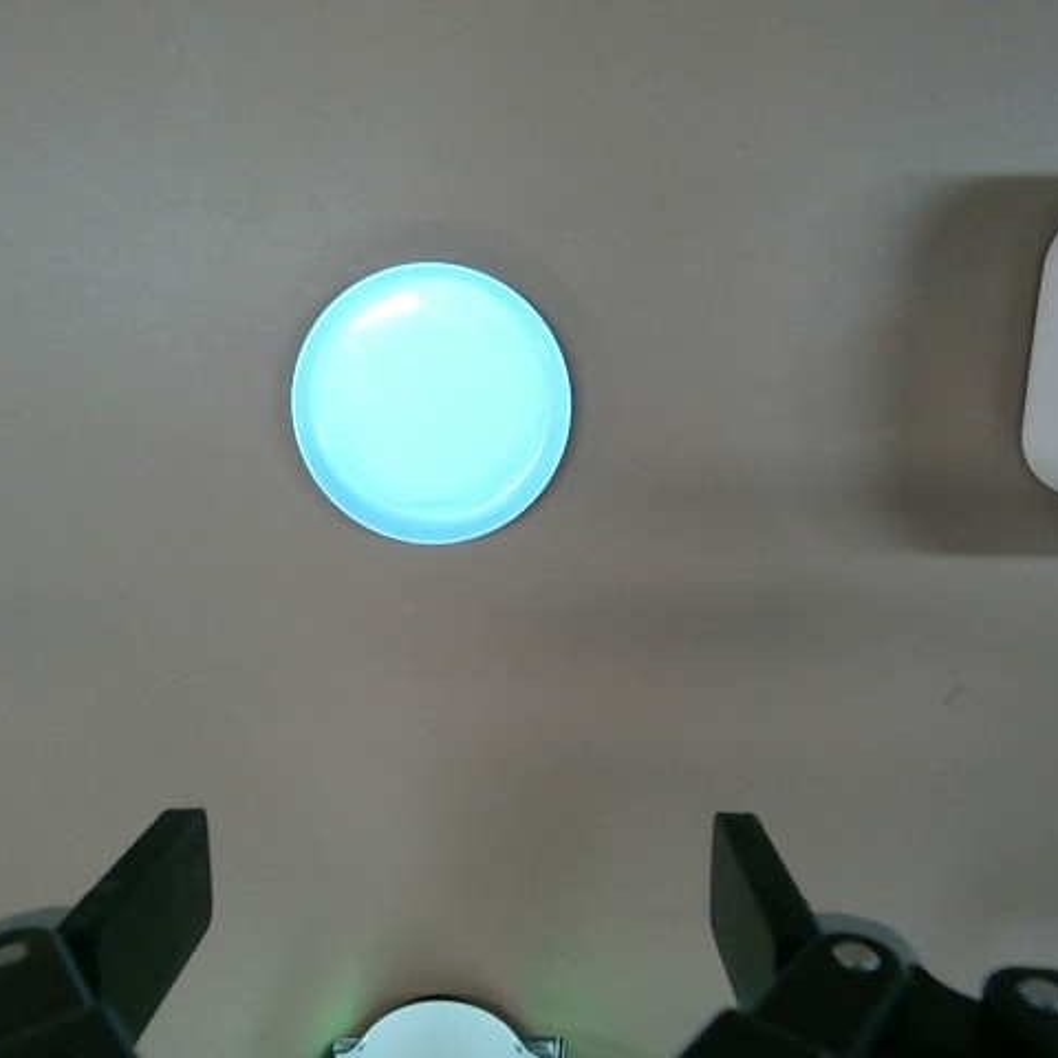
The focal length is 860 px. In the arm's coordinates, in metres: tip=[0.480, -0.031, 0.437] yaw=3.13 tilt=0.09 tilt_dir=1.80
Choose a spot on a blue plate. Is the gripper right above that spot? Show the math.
Blue plate: at (430, 384)
Going straight down, the gripper lands at: (485, 518)
Gap right in the image ≈ -0.035 m
Gap up in the image ≈ 0.093 m
Image right, in the arm's axes = (cos(yaw), sin(yaw)) = (cos(3.13), sin(3.13)) = (-1.000, 0.012)
Image up, in the arm's axes = (-sin(yaw), cos(yaw)) = (-0.012, -1.000)
Move = gap right × image right + gap up × image up = -0.035 × (-1.000, 0.012) + 0.093 × (-0.012, -1.000) = (0.034, -0.093) m
New position = tip + move = (0.480, -0.031) + (0.034, -0.093) = (0.514, -0.124) m
Distance to move = √(0.034² + (-0.093)²) = 0.099 m
Lined up (within 0.02 m)? 0.099 ≥ 0.02, so no
